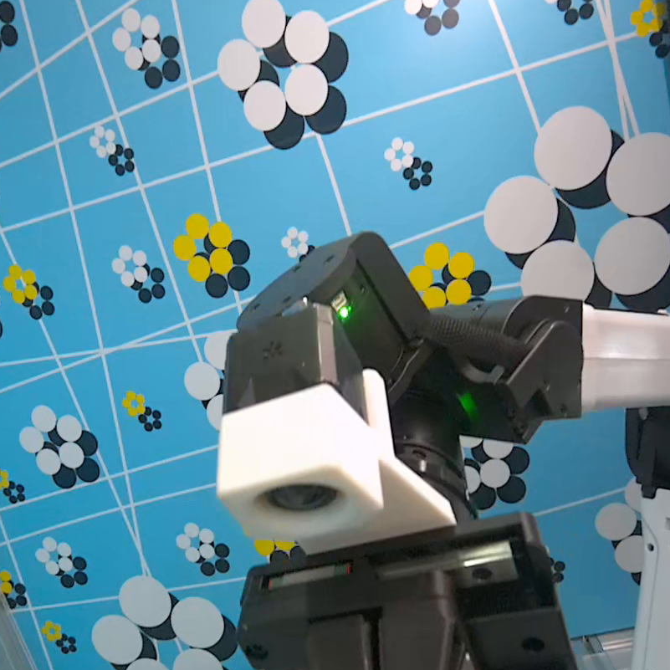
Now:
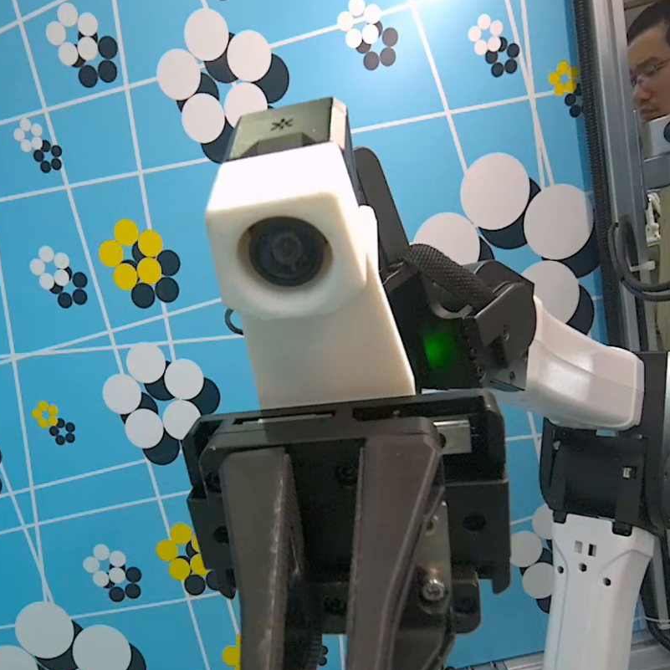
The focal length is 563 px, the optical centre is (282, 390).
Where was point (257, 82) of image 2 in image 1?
[316, 63]
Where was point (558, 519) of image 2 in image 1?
[647, 494]
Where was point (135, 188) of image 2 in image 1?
[204, 182]
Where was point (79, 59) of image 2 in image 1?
[144, 62]
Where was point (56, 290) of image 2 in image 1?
[136, 286]
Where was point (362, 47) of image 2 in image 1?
[422, 12]
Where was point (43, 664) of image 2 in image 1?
[146, 632]
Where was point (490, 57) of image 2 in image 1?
[563, 4]
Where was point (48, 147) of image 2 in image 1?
[121, 151]
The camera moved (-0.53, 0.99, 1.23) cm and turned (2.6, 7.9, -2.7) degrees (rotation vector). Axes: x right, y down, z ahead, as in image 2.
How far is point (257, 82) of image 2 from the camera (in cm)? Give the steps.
Same point in image 1: (316, 63)
Lens distortion: small, but non-square pixels can throw off triangulation
Estimated depth ≈ 62.3 cm
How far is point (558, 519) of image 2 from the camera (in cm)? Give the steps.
Same point in image 1: (647, 494)
Lens distortion: small, but non-square pixels can throw off triangulation
Estimated depth ≈ 43.1 cm
